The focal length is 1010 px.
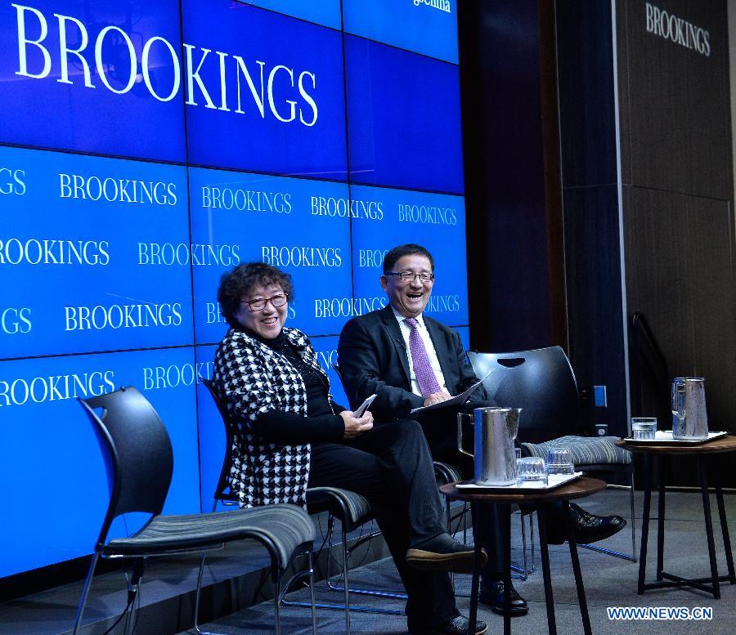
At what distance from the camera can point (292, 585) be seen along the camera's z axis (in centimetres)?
414

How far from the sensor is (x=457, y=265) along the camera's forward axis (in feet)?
20.1

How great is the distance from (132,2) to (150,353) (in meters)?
1.44

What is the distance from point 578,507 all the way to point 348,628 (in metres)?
1.20

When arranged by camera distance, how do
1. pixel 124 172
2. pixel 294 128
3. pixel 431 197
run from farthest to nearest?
pixel 431 197, pixel 294 128, pixel 124 172

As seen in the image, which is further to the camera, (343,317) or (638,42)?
(638,42)

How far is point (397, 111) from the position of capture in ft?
18.5

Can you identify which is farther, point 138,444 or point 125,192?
point 125,192

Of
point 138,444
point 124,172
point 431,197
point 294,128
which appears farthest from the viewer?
point 431,197

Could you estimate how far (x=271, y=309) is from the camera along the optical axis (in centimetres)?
352

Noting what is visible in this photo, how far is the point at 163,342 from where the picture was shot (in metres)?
4.21

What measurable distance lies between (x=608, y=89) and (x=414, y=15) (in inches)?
48.5

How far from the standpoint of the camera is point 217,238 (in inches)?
177

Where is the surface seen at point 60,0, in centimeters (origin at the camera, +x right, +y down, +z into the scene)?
(-117, -121, 384)

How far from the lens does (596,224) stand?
6027 millimetres

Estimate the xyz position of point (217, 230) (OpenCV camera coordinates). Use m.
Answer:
(-0.67, -0.39, 4.49)

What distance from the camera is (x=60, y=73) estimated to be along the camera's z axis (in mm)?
3838

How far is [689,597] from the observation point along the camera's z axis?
3.68 meters

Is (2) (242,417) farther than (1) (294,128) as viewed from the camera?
No

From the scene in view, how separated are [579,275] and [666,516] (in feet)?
4.99

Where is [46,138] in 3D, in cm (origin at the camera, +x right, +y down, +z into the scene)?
(-121, -67, 379)

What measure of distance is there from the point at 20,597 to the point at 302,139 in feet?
8.19

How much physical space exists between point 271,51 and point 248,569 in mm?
2411
